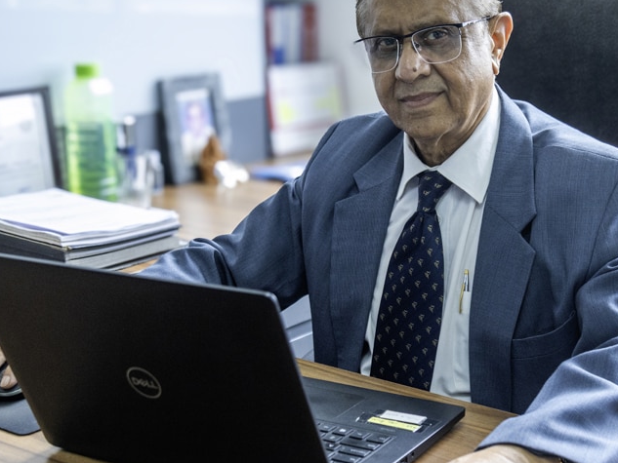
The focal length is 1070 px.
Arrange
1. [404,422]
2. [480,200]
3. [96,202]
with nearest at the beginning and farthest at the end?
[404,422], [480,200], [96,202]

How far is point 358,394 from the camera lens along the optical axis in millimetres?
1286

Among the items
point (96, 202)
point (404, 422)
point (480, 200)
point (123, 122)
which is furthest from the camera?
point (123, 122)

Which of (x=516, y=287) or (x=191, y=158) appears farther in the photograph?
(x=191, y=158)

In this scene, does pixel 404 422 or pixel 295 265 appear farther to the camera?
pixel 295 265

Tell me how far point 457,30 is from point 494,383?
0.48 m

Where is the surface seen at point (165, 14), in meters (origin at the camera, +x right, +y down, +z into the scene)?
(-0.34, -0.51, 2.52)

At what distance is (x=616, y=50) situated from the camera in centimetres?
163

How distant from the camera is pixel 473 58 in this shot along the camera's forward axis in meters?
1.49

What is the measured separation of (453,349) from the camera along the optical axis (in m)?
1.46

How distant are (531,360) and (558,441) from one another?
0.35 meters

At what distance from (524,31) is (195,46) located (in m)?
1.10

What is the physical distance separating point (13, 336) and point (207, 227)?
103 centimetres

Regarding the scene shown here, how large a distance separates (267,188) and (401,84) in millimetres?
1034

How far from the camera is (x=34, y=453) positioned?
120 cm

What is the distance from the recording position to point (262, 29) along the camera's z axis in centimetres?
276

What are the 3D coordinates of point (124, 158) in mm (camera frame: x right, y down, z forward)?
(-420, -166, 2421)

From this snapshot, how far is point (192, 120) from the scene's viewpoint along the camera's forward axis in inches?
102

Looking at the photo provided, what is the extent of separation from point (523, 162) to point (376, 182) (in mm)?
238

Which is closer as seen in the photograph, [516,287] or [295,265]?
[516,287]

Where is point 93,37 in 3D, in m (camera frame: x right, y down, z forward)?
(-0.48, -0.43, 2.38)

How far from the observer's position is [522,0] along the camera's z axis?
1705mm

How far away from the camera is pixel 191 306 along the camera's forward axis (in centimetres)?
96
